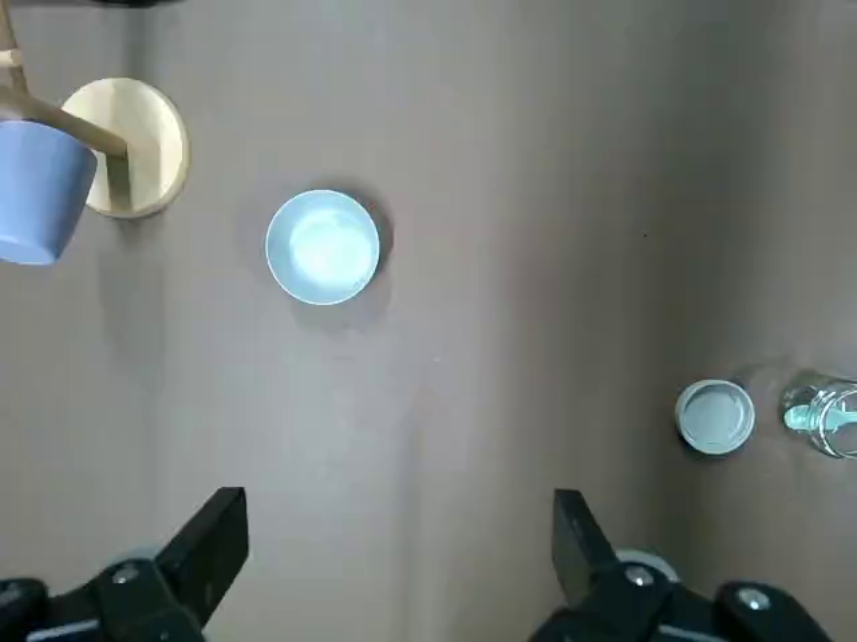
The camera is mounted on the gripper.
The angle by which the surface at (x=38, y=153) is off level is 43°.
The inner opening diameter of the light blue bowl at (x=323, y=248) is 113 millimeters.
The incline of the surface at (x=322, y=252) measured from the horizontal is 2°.
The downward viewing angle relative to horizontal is 86°.
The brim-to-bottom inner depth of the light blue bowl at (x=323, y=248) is 22 millimeters.
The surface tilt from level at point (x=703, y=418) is 2°.
